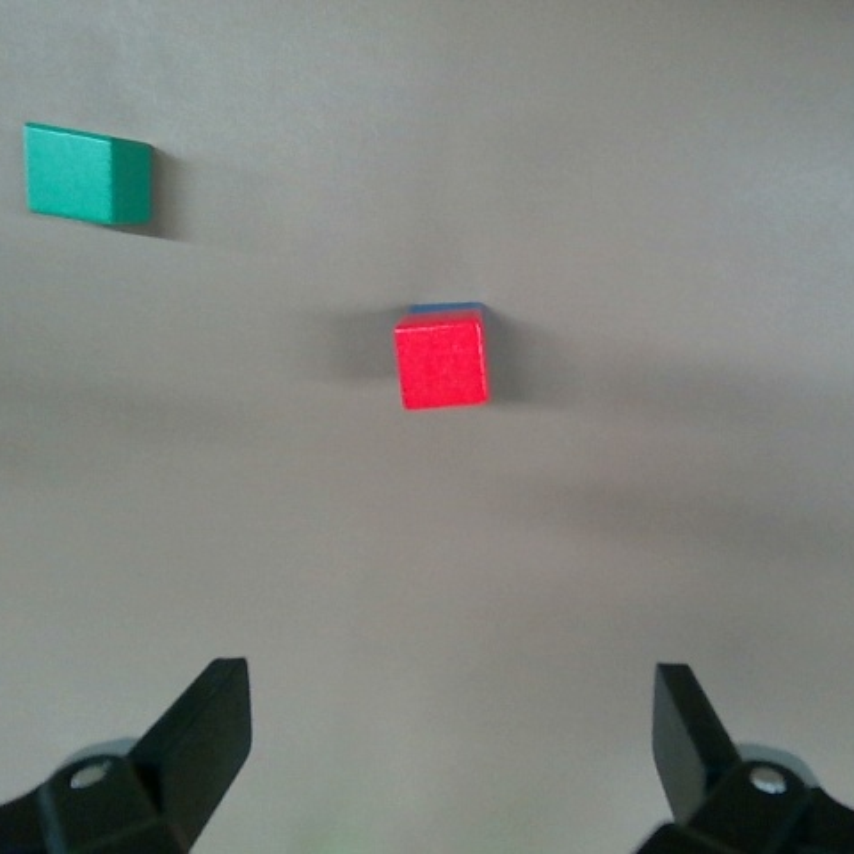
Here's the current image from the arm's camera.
In my own camera frame, to point at the red block I have to go up.
Taken left-right from the claw, the red block is located 0.9 in left.
The distance from the camera to the red block comes out to 15.6 in.
